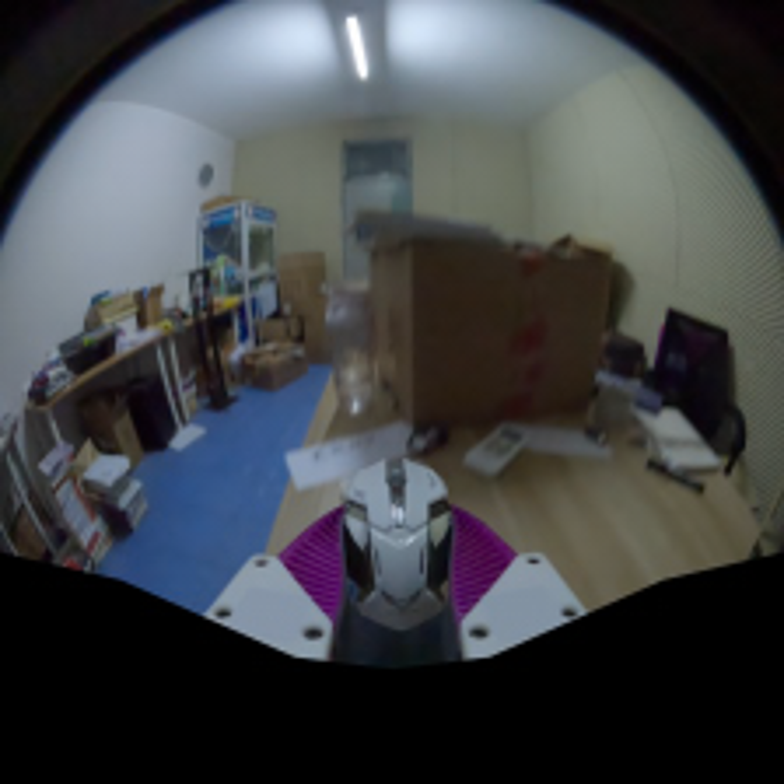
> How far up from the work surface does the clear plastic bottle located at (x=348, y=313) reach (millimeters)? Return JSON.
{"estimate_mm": 220}
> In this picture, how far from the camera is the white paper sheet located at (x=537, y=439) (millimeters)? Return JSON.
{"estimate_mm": 484}
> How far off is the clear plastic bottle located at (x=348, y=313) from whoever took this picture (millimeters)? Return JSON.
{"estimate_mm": 532}
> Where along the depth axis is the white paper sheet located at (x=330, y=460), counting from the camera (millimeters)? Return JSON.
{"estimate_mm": 455}
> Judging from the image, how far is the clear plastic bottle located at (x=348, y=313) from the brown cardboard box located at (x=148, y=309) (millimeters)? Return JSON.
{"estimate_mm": 2167}
